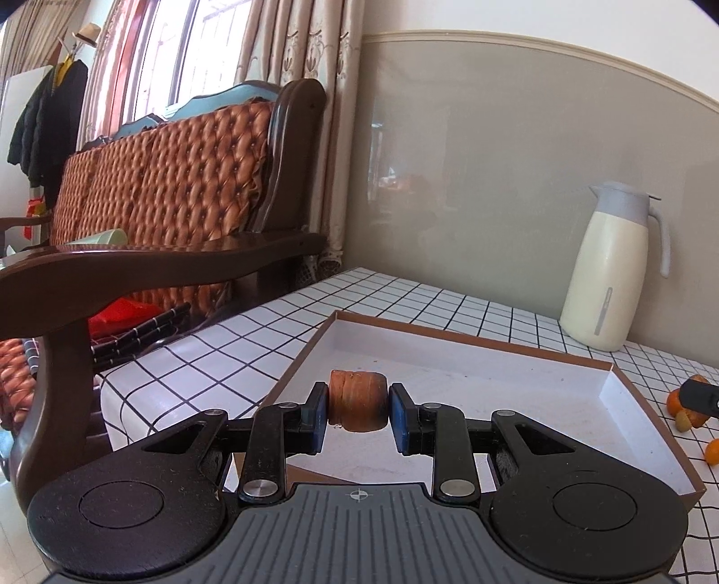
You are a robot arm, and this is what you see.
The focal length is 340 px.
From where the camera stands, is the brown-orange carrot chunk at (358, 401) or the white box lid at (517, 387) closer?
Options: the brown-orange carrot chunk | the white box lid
the brown-orange carrot chunk
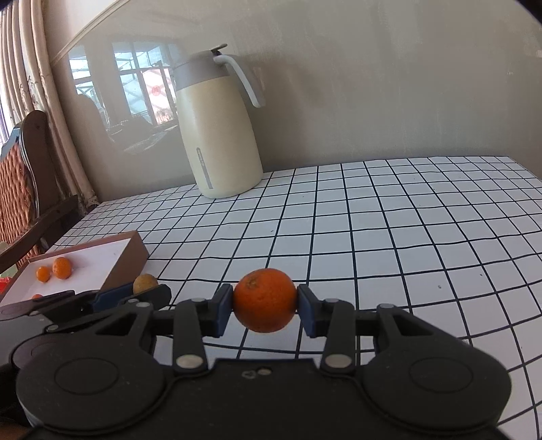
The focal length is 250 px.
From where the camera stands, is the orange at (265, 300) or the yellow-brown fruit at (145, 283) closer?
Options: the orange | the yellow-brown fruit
the orange
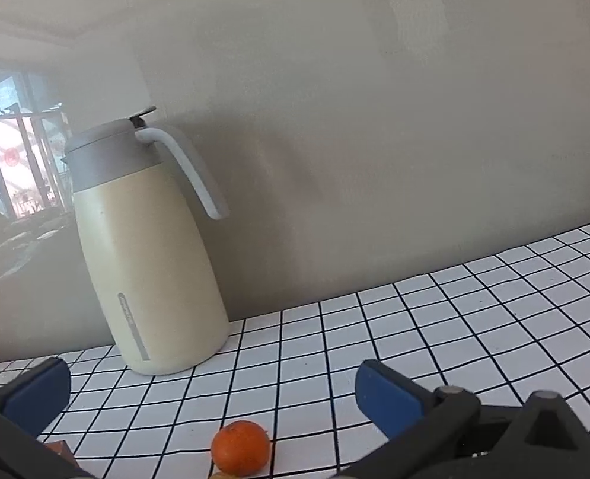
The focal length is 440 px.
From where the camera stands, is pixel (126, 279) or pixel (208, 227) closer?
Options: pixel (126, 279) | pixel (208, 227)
pixel (126, 279)
